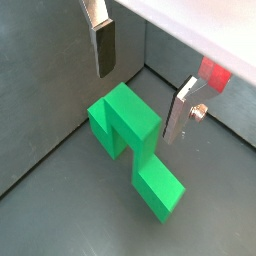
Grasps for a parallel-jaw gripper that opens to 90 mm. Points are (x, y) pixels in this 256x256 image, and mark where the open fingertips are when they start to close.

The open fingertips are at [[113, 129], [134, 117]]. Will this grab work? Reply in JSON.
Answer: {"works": false, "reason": "too_narrow"}

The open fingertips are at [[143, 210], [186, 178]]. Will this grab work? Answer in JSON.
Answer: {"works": false, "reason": "off_balance"}

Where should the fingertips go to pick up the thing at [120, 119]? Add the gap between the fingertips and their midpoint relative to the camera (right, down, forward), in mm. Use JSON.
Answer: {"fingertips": [[112, 165], [160, 117]], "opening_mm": 80, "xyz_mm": [17, 9, 190]}

